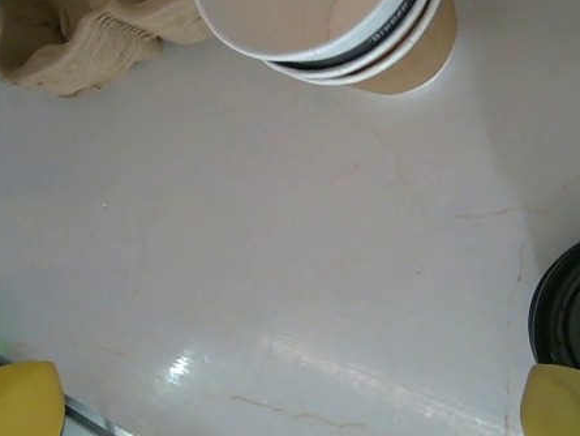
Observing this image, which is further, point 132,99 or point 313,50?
point 132,99

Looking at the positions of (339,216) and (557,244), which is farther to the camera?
(339,216)

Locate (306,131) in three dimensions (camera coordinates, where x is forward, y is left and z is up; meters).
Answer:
(0.315, -0.010, 0.053)

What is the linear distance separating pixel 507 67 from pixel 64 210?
0.347 metres

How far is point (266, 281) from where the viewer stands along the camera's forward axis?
33.0 centimetres

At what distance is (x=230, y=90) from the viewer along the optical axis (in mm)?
341

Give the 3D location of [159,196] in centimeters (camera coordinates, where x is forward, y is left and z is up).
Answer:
(37.2, 9.5, 1.6)

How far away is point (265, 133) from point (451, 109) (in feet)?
0.383

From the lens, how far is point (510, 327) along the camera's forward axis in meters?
0.262

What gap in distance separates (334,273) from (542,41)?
166 mm

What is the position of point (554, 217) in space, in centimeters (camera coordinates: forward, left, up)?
(25.1, -13.0, 0.0)

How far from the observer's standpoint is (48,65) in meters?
0.305

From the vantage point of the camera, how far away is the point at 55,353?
431 mm

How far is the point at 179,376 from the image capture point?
366 millimetres

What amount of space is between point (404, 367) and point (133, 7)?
24.9cm

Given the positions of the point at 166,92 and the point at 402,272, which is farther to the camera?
the point at 166,92

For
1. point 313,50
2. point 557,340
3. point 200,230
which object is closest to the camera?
point 313,50

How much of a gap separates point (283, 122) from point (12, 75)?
0.581ft

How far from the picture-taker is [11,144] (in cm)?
45.5

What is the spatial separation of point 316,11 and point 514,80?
107 mm

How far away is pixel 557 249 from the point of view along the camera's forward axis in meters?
0.251

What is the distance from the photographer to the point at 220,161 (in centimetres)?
34.6

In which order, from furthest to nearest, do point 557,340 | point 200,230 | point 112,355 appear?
point 112,355
point 200,230
point 557,340
